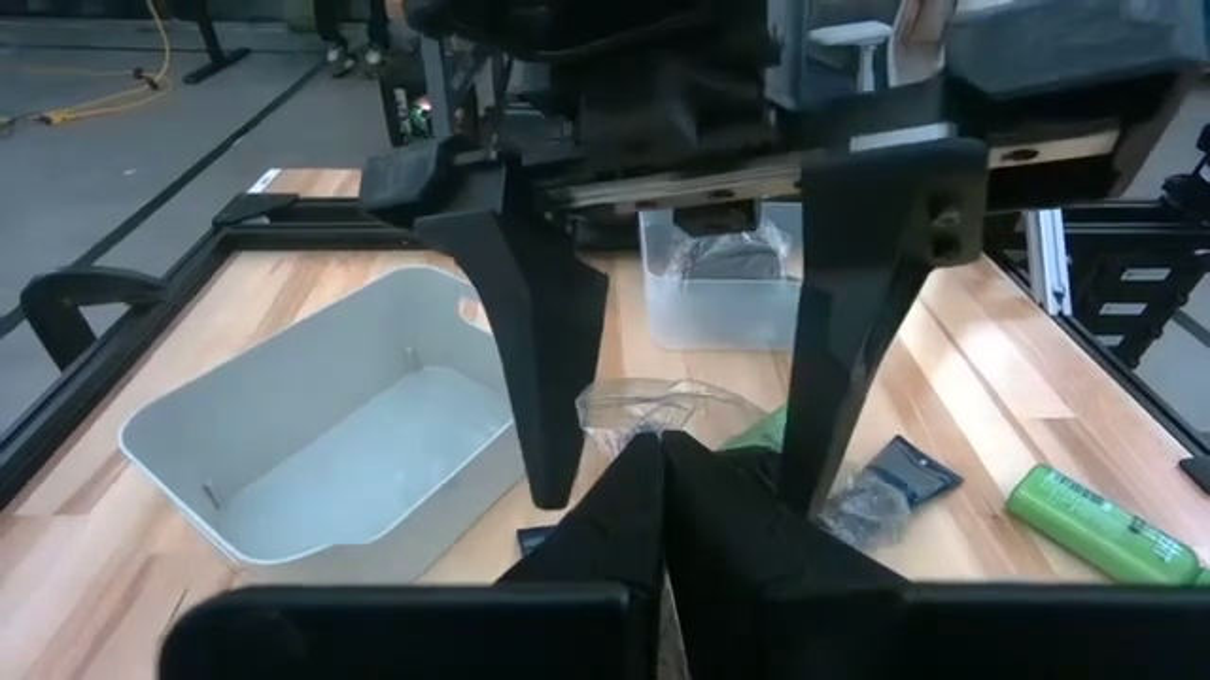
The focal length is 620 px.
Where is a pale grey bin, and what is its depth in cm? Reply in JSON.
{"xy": [329, 452], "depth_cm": 38.1}
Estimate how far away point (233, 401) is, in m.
0.334
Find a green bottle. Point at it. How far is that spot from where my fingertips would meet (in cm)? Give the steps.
Where the fingertips would meet: pixel (665, 453), depth ≈ 11.0 cm
Green bottle: pixel (1106, 535), depth ≈ 31.9 cm
Forward = object depth − fingertip depth = 31.9 − 11.0 = 20.9 cm
Right of the fingertips ≈ 25.2 cm
Down from the fingertips ≈ 8.0 cm
Straight-line distance = √(forward² + right² + down²) = √(20.9² + 25.2² + 8.0²) = 33.7 cm
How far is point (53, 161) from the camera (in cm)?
277.6
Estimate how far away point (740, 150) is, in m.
0.141
